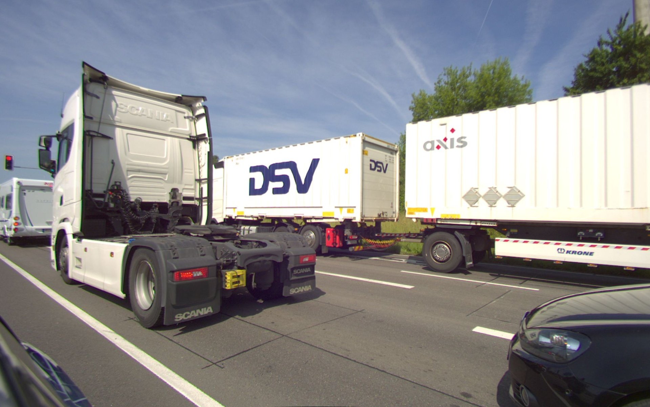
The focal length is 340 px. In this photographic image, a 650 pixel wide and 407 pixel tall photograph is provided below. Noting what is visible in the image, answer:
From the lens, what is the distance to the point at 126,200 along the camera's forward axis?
21.9 ft

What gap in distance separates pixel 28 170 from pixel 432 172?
3585cm

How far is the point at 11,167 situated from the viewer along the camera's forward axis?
95.6ft

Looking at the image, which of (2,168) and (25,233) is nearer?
(25,233)

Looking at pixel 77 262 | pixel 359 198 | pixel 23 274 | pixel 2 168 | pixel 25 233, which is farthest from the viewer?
pixel 2 168

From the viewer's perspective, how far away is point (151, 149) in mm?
7127

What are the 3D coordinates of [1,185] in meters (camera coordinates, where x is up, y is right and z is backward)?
(0.70, -13.56, -14.39)

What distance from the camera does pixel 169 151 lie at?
7.40 meters

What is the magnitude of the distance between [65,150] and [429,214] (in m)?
8.42

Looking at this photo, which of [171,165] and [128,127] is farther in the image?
[171,165]

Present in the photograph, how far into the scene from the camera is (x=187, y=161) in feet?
25.4

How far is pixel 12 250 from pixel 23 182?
2480 millimetres

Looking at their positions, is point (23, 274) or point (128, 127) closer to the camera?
point (128, 127)

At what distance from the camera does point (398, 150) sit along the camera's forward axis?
11.0 meters

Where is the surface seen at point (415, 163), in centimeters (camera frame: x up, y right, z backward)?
(132, 337, -1191)

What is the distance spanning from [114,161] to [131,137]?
0.62m

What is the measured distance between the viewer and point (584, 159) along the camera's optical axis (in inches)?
273

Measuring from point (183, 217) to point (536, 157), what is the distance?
831 cm

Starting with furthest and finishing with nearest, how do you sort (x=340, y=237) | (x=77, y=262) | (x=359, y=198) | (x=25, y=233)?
(x=25, y=233)
(x=340, y=237)
(x=359, y=198)
(x=77, y=262)

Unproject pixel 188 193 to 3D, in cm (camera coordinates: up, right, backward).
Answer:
(19, -302, -772)

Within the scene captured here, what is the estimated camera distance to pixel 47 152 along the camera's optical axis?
7.20 meters

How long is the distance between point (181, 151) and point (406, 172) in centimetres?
717

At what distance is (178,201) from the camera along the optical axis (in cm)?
752
